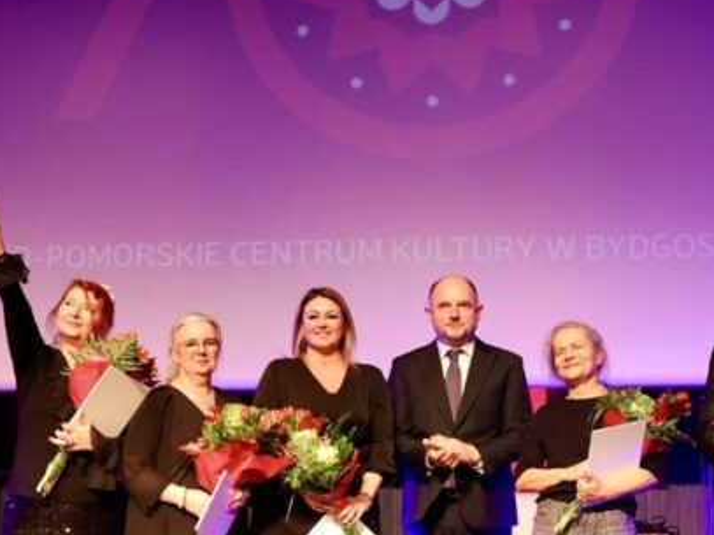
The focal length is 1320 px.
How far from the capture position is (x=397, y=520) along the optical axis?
6.26m

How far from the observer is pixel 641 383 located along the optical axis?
5.71m

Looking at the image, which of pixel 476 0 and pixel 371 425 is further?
pixel 476 0

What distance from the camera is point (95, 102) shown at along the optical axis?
6.30 m

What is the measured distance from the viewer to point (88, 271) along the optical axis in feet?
20.1

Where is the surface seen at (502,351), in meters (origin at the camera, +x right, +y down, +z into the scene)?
(0.53, 0.31, 4.76)

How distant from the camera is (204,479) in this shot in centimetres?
426

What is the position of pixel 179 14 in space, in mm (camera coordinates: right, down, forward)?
(-836, -1191, 6322)

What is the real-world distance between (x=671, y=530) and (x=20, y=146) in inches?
139

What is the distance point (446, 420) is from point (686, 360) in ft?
4.93

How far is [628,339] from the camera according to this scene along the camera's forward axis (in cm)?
568

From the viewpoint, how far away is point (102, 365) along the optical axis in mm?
4277

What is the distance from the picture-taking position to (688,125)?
5.84m

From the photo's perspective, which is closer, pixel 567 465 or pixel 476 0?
pixel 567 465

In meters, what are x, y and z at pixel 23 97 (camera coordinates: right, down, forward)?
(-1.58, -0.81, 6.35)

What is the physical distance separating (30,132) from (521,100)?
2.31 m

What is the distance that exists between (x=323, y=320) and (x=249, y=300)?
146 cm

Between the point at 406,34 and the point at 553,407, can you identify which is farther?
the point at 406,34

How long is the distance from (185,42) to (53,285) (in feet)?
4.24

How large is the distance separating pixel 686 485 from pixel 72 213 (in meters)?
3.24

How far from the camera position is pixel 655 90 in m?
5.90
